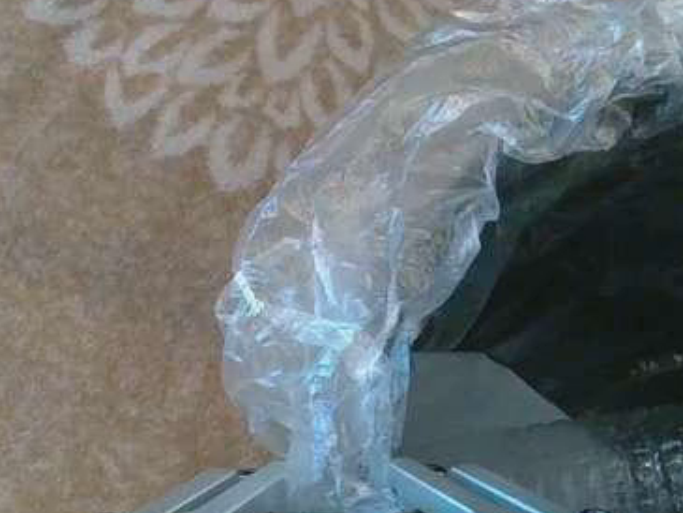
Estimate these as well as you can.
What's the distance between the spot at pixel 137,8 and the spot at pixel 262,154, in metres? 0.143 m
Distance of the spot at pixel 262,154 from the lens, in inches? 20.0 in
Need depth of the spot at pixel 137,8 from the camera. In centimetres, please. 52.4 cm
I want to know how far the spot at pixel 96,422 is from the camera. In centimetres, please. 42.3 cm
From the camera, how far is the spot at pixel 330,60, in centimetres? 54.5 cm
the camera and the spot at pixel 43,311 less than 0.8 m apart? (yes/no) yes
